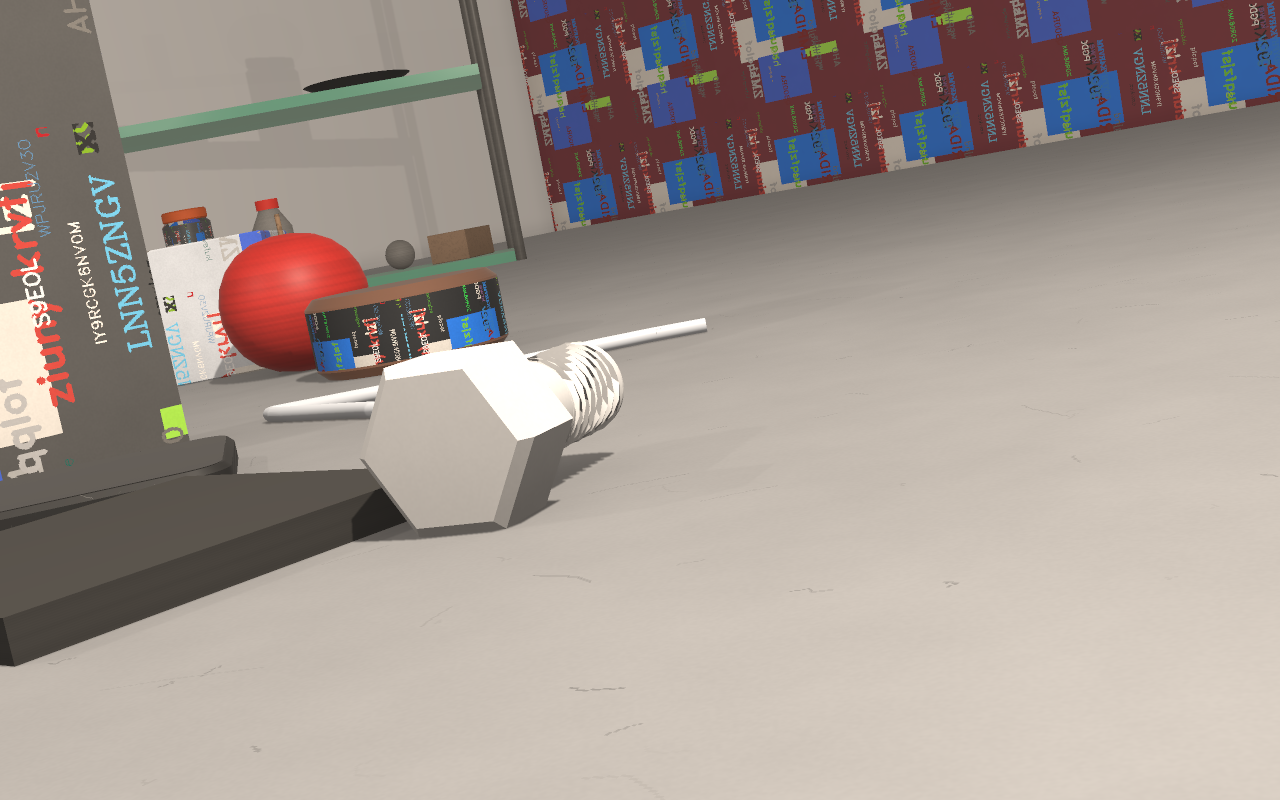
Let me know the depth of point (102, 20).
Point (102, 20) sits about 344.8 cm away.
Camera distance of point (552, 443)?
The camera is 27.5 cm from point (552, 443).
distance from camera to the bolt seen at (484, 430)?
Looks like 26.6 cm.
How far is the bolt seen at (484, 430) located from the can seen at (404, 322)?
I'd say 37.7 cm.
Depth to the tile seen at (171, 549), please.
Estimated at 26.7 cm.
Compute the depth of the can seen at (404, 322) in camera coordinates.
It's roughly 63.4 cm from the lens.
